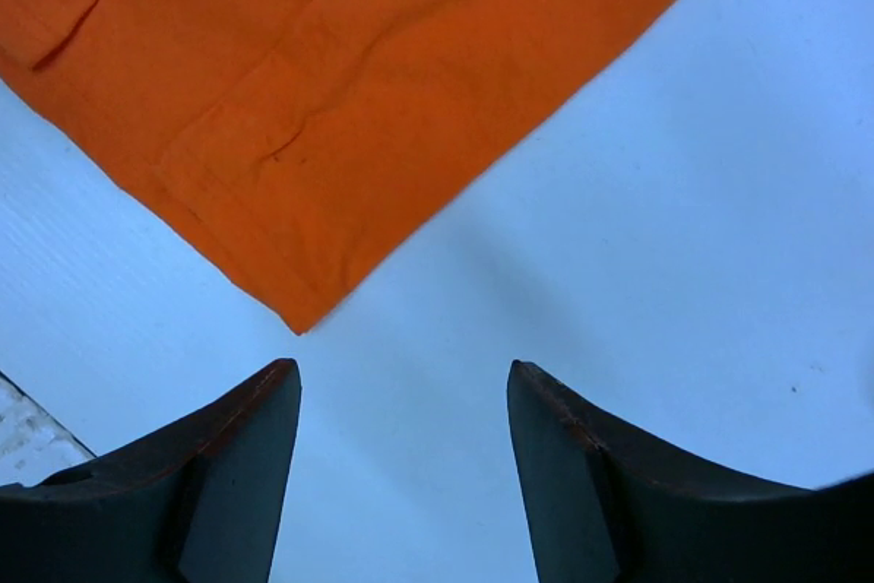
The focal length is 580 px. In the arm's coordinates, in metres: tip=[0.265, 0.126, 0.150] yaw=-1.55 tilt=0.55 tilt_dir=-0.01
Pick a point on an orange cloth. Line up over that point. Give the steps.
Orange cloth: pixel (294, 98)
Where the gripper would land: (399, 244)
Gap right in the image ≈ -0.048 m
Gap up in the image ≈ 0.070 m
Image right, in the arm's axes = (cos(yaw), sin(yaw)) = (cos(-1.55), sin(-1.55)) = (0.021, -1.000)
Image up, in the arm's axes = (-sin(yaw), cos(yaw)) = (1.000, 0.021)
Move = gap right * image right + gap up * image up = -0.048 * (0.021, -1.000) + 0.070 * (1.000, 0.021) = (0.069, 0.049) m
Target = tip + move = (0.265, 0.126) + (0.069, 0.049) = (0.334, 0.175) m
Length of the move = sqrt(0.069^2 + 0.049^2) = 0.085 m
Lined up already (within 0.02 m)? 0.085 >= 0.02, so no
